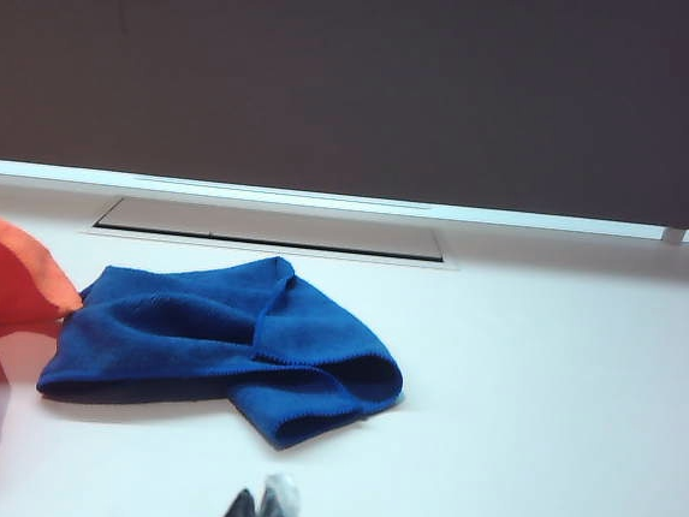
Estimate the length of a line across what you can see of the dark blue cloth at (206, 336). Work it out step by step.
Physical span ≈ 21.0 cm
Edges: (81, 309), (400, 378)
Apparent span = √((400 - 81)² + (378 - 309)²) = 326 px
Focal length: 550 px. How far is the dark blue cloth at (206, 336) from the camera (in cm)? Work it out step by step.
Distance from the camera = focal length · physical span / apparent span = 550 · 21.0 / 326 = 35.4 cm
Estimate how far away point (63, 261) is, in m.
0.503
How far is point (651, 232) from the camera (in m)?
0.691
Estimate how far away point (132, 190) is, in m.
0.682
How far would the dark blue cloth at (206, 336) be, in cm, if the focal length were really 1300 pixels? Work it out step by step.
Distance from the camera = focal length · physical span / apparent span = 1300 · 21.0 / 326 = 83.7 cm
